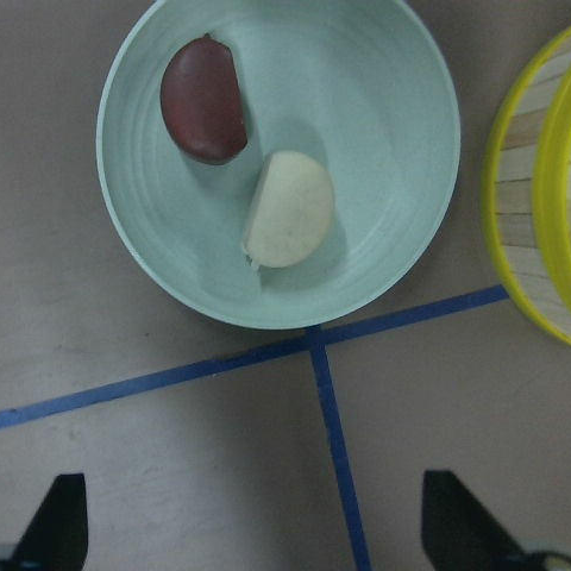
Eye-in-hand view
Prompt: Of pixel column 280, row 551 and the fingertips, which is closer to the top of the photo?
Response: the fingertips

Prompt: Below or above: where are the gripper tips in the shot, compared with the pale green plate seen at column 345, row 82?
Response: below

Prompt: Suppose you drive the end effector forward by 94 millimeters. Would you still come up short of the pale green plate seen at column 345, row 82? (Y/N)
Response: Y

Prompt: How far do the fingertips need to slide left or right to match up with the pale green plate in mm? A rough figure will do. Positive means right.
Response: 66

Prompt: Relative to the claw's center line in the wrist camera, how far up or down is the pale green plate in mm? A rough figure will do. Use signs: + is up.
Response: 158

